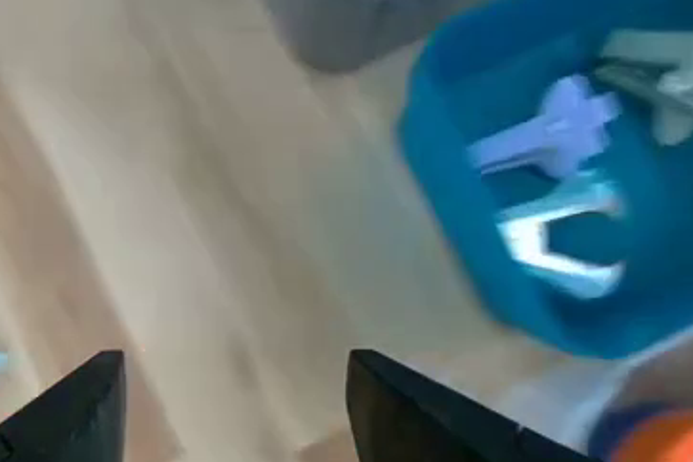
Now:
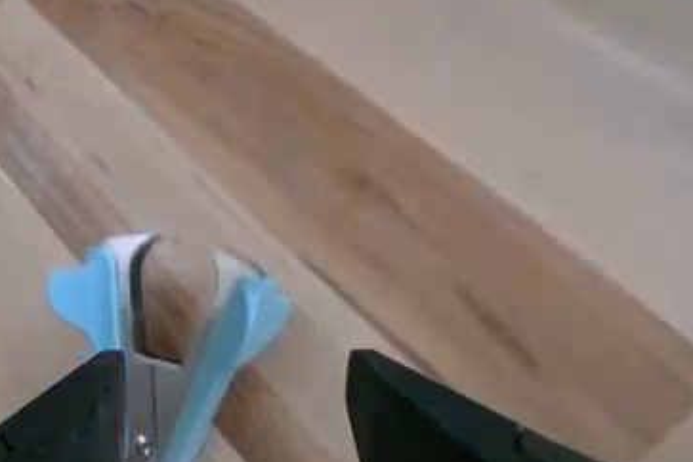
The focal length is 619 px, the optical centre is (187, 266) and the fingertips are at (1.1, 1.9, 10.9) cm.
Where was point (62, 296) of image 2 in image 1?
out of view
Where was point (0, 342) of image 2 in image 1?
out of view
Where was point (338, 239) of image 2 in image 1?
[43, 333]
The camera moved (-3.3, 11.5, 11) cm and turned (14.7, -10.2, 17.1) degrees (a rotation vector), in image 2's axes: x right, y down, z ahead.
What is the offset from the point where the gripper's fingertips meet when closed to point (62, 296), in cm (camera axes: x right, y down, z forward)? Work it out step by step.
In image 1: out of view, so can't triangulate
Estimated depth ≈ 14.0 cm
Right of the camera = (x - centre x) × depth / focal length = (62 - 187) × 14.0 / 619 = -2.8 cm
Down from the camera = (y - centre y) × depth / focal length = (296 - 266) × 14.0 / 619 = 0.7 cm
From the fingertips = (right, down, depth) - fingertips = (-2.8, 0.7, 14.0) - (1.1, 1.9, 10.9) = (-3.9, -1.2, 3.1) cm
Would closing now pinch that exact spot? no
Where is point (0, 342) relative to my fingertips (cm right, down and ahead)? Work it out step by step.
In image 1: out of view, so can't triangulate
Estimated depth ≈ 17.8 cm
Right of the camera = (x - centre x) × depth / focal length = (0 - 187) × 17.8 / 619 = -5.4 cm
Down from the camera = (y - centre y) × depth / focal length = (342 - 266) × 17.8 / 619 = 2.2 cm
From the fingertips = (right, down, depth) - fingertips = (-5.4, 2.2, 17.8) - (1.1, 1.9, 10.9) = (-6.5, 0.3, 6.9) cm
Would closing now pinch that exact spot? no
